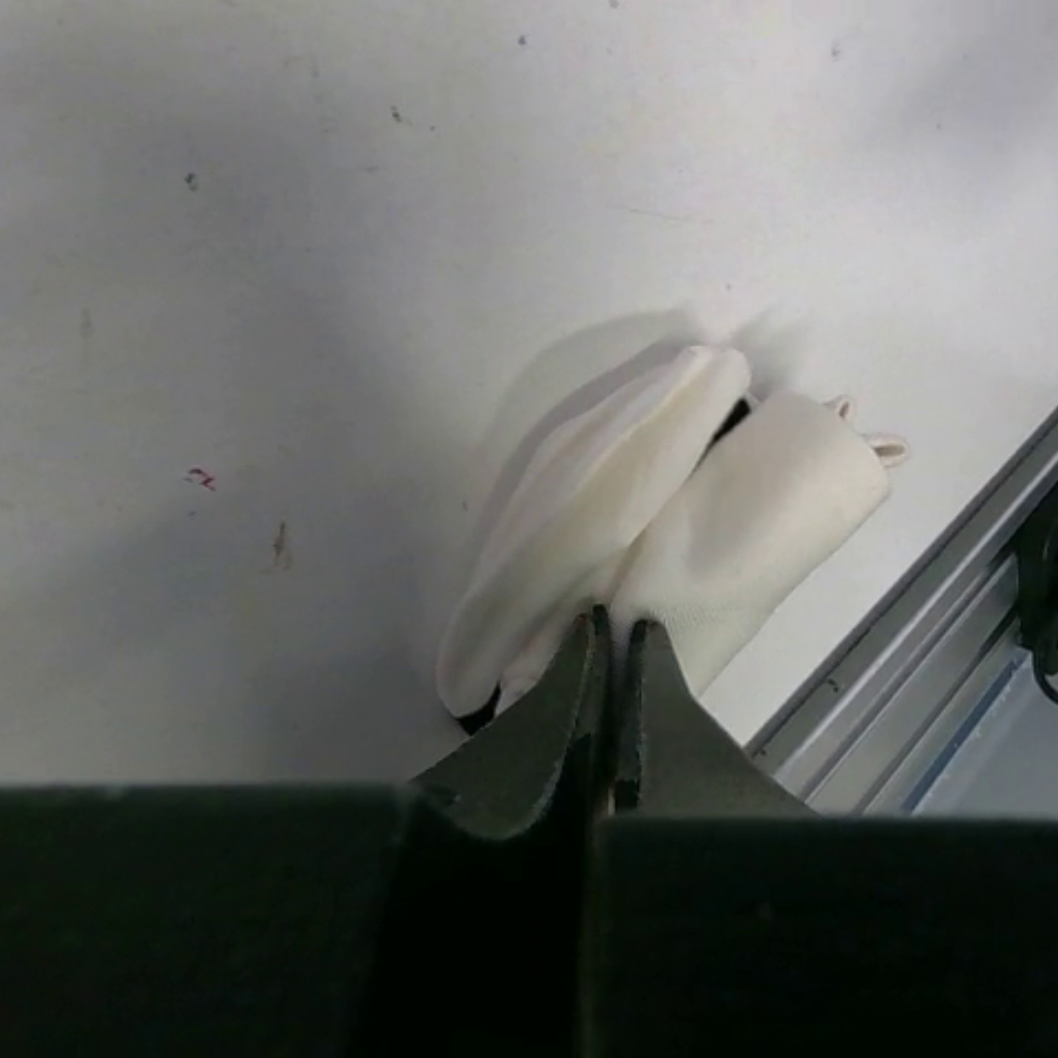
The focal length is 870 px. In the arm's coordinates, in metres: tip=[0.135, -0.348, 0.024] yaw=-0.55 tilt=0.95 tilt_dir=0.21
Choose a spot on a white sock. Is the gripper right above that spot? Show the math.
White sock: at (686, 519)
Spot straight below the gripper: (565, 611)
Offset right in the picture ≈ 0.012 m
Offset up in the picture ≈ 0.019 m
Picture right, in the arm's axes = (cos(yaw), sin(yaw)) = (cos(-0.55), sin(-0.55)) = (0.853, -0.523)
Picture up, in the arm's axes = (-sin(yaw), cos(yaw)) = (0.523, 0.853)
Move = offset right × picture right + offset up × picture up = 0.012 × (0.853, -0.523) + 0.019 × (0.523, 0.853) = (0.020, 0.010) m
New position = tip + move = (0.135, -0.348) + (0.020, 0.010) = (0.155, -0.338) m
Length of the move = √(0.020² + 0.010²) = 0.022 m
Lined up (within 0.02 m)? 0.022 ≥ 0.02, so no
